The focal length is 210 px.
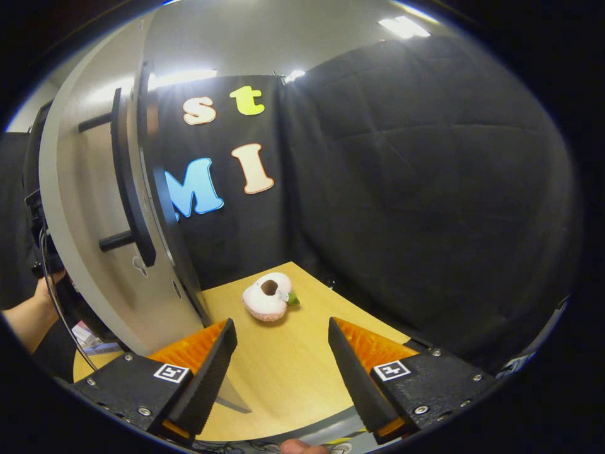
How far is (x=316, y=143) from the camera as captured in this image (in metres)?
0.91

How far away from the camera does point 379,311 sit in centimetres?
89.0

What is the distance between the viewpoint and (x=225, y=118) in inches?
35.79

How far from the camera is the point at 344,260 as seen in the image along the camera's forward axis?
0.93 m

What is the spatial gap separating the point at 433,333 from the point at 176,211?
138.6cm

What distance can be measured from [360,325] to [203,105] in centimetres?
137.0

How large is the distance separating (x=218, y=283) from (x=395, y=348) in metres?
0.89

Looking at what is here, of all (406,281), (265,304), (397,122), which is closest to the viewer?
(265,304)

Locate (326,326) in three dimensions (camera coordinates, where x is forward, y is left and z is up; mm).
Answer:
(492, -74, -309)

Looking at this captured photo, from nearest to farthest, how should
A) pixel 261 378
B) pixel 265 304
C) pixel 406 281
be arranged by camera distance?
pixel 261 378, pixel 265 304, pixel 406 281

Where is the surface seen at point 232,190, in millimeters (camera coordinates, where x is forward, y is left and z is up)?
(890, 324, 196)

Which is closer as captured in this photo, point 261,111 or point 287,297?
point 287,297

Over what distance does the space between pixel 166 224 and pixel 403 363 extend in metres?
0.43

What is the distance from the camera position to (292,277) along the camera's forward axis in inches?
29.91

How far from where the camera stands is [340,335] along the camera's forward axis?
11.3cm

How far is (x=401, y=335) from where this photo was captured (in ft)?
1.36

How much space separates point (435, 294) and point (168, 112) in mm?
1695

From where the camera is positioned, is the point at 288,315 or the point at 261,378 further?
the point at 288,315

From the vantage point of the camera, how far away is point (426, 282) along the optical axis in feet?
2.30

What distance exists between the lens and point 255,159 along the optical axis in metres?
0.95

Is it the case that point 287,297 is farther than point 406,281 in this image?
No

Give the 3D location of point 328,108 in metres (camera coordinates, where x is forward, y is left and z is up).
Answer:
(0.806, -0.143, 0.642)

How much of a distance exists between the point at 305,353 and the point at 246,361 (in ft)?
0.49
